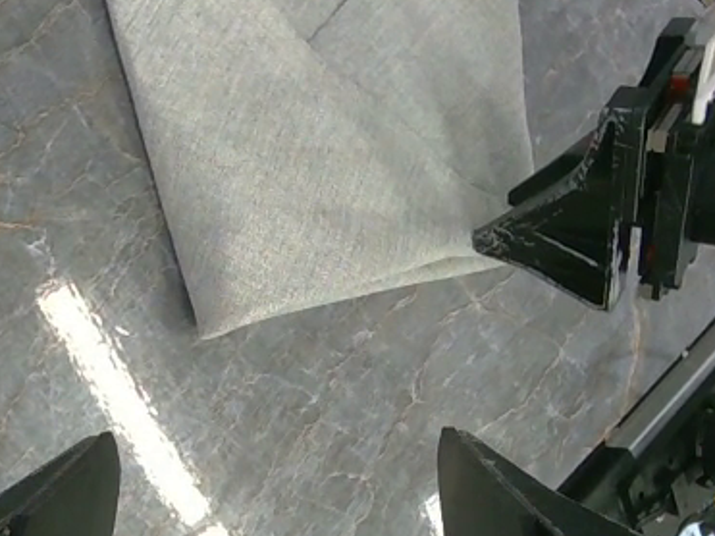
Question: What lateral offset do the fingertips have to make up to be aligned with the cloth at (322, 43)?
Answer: Right 2.1cm

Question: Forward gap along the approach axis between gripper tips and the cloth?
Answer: About 27.3cm

